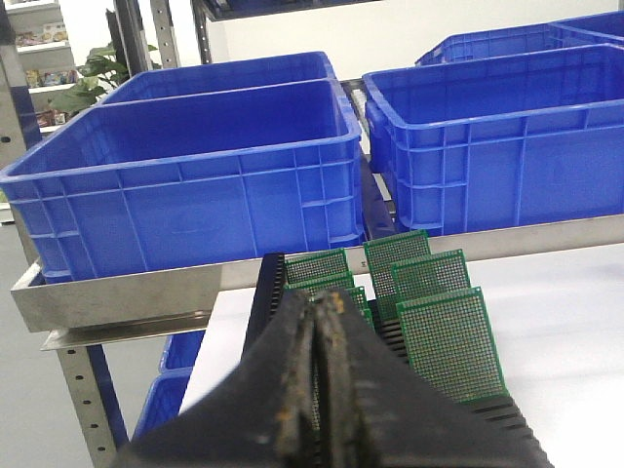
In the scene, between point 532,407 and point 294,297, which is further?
point 532,407

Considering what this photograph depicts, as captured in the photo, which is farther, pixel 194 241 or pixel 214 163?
pixel 194 241

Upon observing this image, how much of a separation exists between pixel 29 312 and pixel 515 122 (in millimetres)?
631

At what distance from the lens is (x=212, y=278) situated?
602 mm

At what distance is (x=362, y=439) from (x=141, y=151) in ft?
2.779

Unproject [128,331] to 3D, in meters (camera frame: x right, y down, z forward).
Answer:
(-0.245, 0.158, 0.639)

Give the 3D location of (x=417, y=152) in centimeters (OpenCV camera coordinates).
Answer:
(12.1, -6.9, 55.1)

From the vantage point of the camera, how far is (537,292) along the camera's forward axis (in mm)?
510

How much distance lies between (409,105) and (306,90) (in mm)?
180

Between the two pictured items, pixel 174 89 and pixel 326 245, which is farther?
pixel 174 89

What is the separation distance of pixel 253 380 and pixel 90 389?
33.55 inches

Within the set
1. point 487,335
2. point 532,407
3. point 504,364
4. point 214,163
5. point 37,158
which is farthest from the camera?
point 37,158

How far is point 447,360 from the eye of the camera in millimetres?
330

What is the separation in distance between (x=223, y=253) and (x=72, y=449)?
1.160m

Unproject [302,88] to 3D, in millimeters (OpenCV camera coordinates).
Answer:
(-17, -210, 809)

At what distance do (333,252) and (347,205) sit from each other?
0.137m

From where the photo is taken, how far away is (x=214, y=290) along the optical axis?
61.0 cm

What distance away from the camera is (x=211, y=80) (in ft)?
3.628

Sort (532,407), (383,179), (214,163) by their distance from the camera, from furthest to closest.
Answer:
(383,179) → (214,163) → (532,407)

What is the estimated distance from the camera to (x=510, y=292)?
0.518m

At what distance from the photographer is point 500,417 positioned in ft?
1.022

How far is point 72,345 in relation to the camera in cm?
64.0

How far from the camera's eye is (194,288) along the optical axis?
0.607 metres
